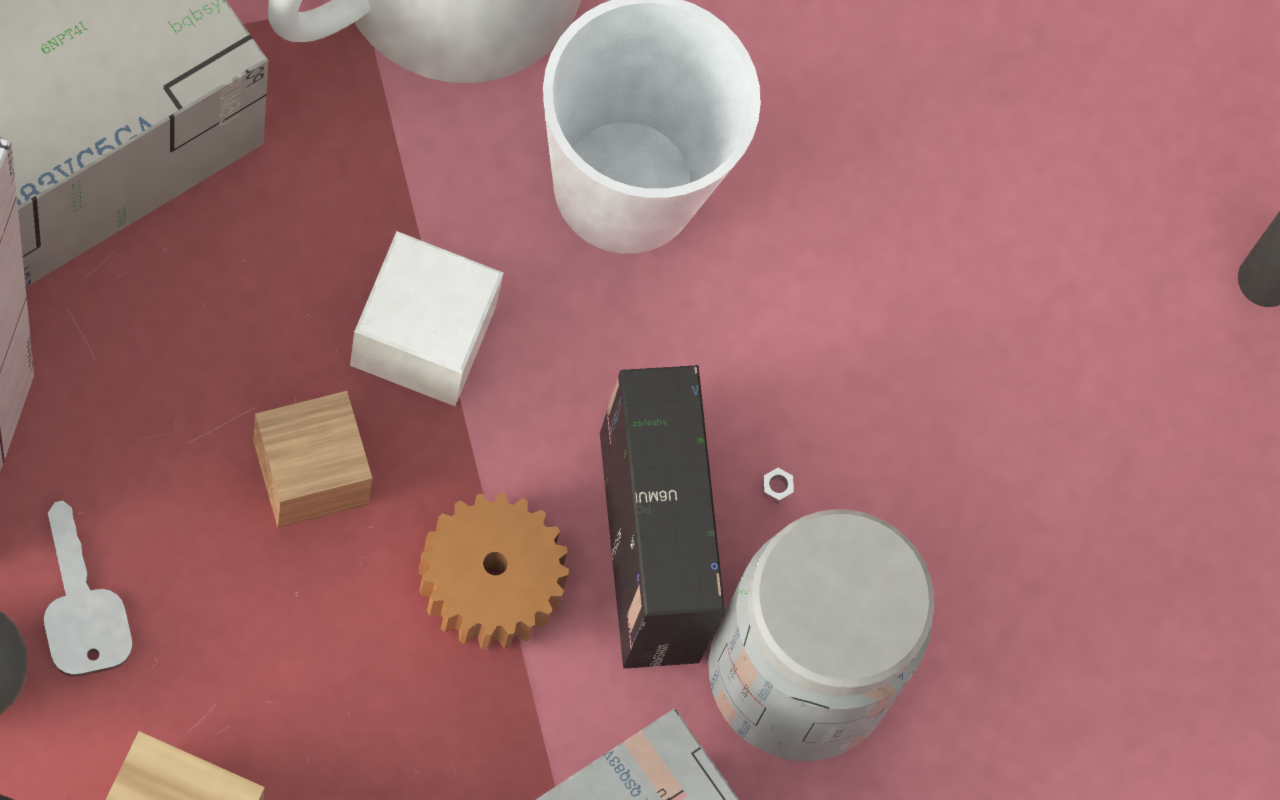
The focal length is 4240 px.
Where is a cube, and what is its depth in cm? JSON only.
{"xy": [312, 459], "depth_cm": 134.6}
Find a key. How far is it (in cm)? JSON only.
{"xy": [82, 610], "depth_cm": 135.0}
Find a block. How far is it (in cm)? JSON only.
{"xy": [425, 318], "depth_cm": 135.7}
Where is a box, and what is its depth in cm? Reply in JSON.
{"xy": [661, 517], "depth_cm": 131.2}
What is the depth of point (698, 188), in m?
1.33
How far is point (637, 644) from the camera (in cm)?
133.7
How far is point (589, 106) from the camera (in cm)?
140.1
